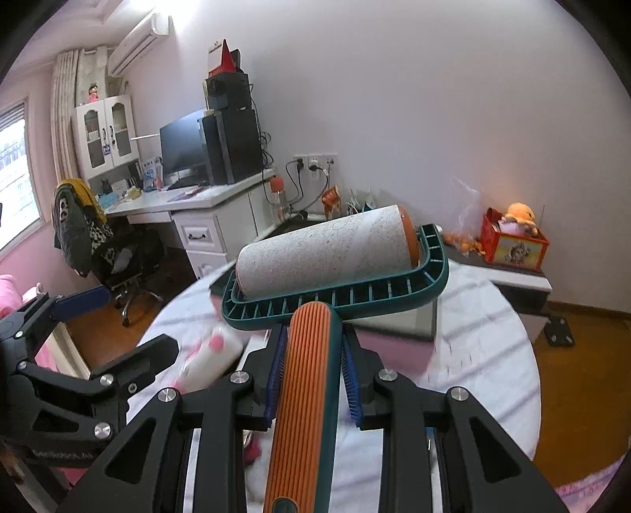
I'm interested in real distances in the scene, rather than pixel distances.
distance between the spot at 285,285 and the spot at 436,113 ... 112.2 cm
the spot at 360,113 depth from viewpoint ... 94.8 cm
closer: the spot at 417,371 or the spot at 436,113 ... the spot at 417,371
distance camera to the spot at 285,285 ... 12.5 cm
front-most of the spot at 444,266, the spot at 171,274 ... the spot at 444,266
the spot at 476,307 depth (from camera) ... 28.3 cm
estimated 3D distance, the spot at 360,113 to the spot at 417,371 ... 111.4 cm
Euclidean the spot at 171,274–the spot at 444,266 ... 210.3 cm
